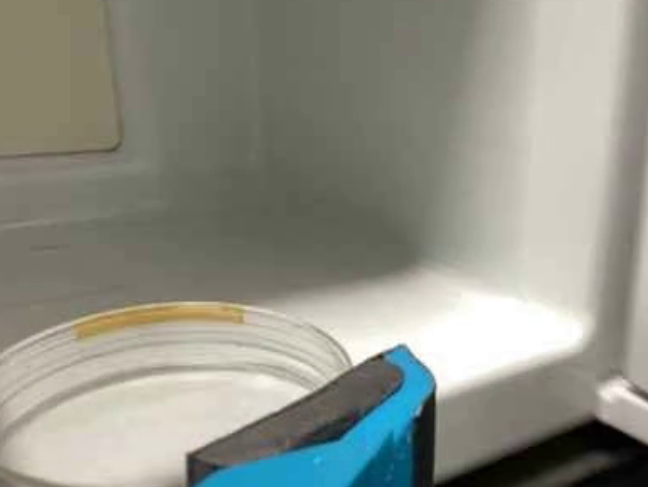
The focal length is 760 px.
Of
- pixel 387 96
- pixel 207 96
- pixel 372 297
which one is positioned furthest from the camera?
pixel 207 96

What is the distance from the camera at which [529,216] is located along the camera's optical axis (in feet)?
0.92

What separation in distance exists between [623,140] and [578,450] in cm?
10.7

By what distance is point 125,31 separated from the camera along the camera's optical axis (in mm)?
415

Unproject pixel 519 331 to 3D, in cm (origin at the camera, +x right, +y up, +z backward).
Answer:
(6.6, -3.0, -25.2)

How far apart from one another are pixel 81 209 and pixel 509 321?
255mm

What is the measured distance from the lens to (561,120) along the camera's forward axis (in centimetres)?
25.9

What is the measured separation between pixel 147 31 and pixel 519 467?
0.985 ft

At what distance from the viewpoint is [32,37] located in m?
0.40

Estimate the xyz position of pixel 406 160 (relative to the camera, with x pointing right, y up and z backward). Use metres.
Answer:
(0.037, 0.037, -0.345)

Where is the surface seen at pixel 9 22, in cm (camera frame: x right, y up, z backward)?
(-15.0, 10.5, -38.9)

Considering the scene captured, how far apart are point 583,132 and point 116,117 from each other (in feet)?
0.86

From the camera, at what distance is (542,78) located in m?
0.27

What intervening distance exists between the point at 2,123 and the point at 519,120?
0.26 m

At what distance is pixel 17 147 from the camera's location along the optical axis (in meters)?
0.40

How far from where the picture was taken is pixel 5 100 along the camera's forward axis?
0.40 metres

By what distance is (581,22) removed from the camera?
24.6cm

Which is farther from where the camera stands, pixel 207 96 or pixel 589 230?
pixel 207 96

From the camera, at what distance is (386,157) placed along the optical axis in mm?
360

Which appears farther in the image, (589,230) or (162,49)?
(162,49)

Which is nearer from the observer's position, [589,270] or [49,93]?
[589,270]

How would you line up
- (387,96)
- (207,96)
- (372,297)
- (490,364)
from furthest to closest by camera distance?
(207,96), (387,96), (372,297), (490,364)

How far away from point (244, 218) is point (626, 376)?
211 millimetres
